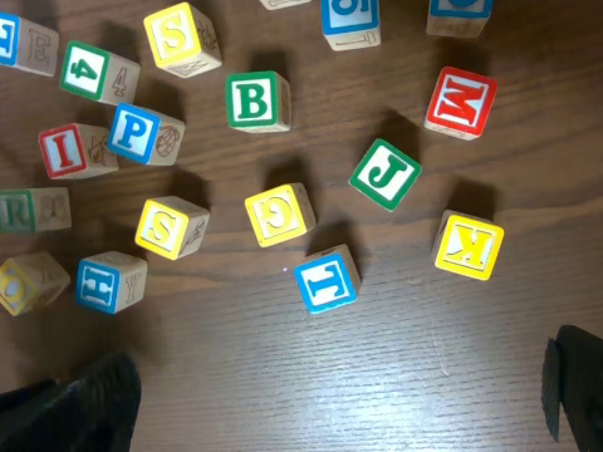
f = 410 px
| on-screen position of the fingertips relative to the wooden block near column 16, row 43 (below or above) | below |
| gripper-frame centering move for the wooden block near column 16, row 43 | 8 inches left, 3 inches up |
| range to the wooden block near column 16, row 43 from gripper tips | 11 inches |
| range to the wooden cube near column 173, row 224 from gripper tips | 7 inches |
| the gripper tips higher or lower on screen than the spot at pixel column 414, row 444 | higher |
